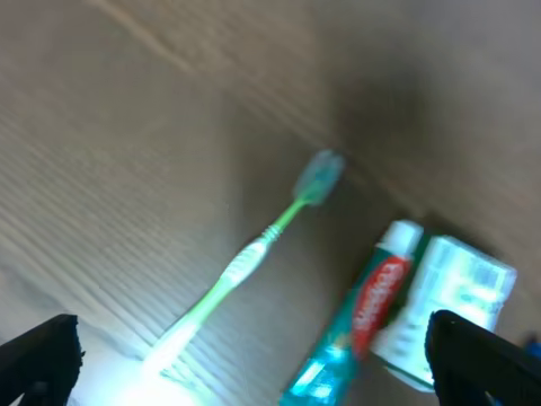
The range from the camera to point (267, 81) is 27.5 cm.
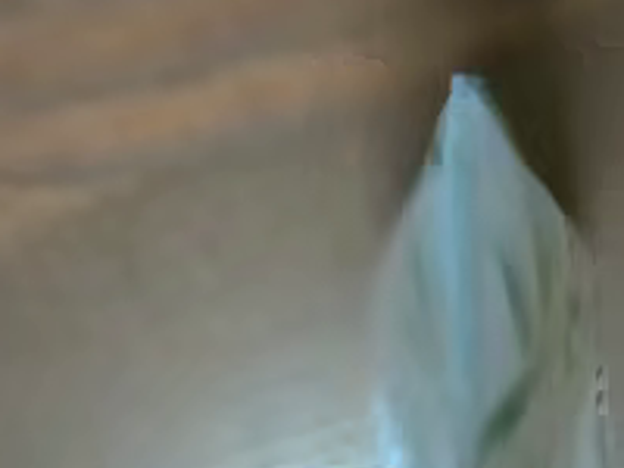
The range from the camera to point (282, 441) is 28.0 cm.
